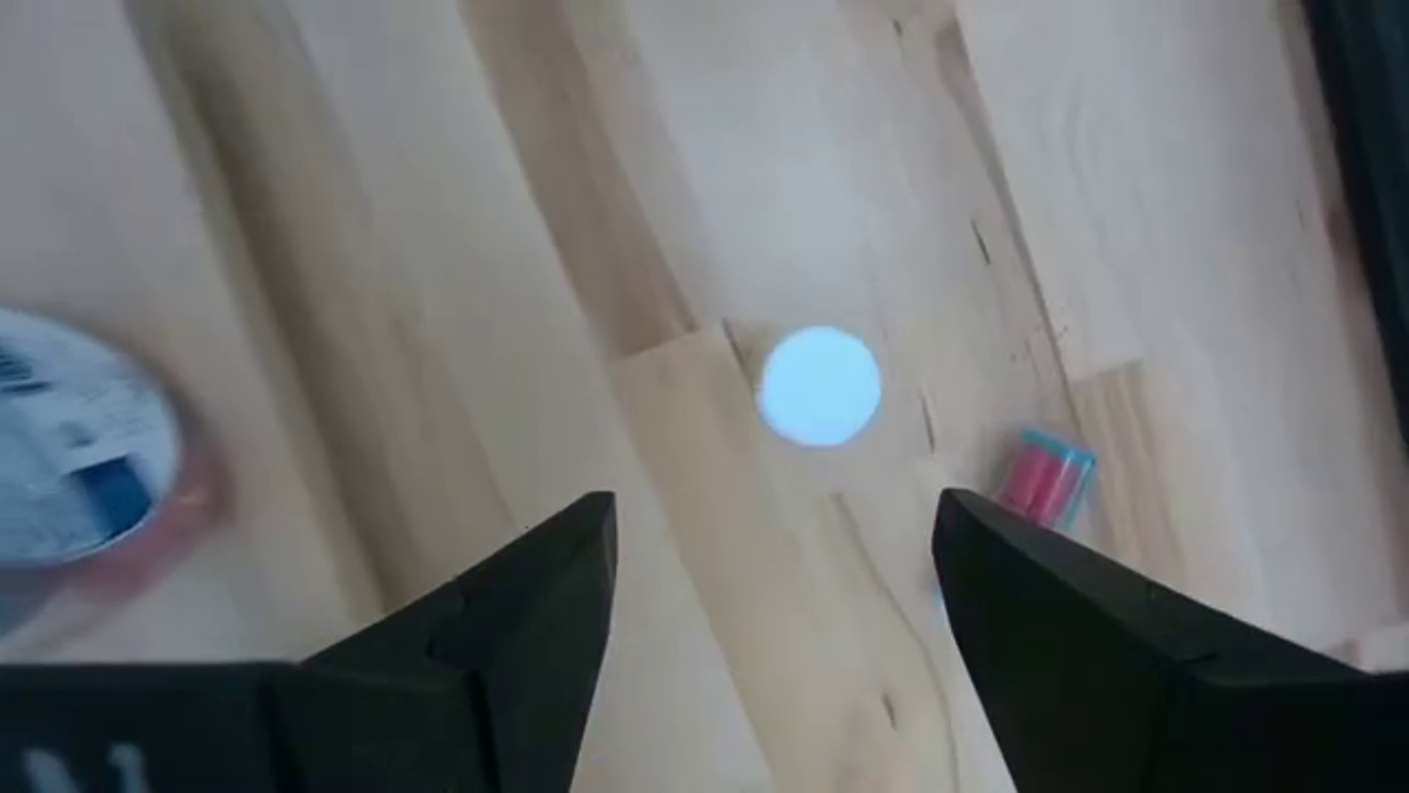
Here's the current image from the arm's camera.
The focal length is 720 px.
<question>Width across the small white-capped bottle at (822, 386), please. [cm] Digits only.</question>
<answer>2.7</answer>
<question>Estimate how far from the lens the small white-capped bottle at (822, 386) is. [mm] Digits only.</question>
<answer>155</answer>
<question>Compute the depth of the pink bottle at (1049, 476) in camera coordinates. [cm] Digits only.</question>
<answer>21.3</answer>
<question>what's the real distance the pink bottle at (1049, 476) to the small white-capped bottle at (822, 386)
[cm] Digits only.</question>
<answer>10.0</answer>
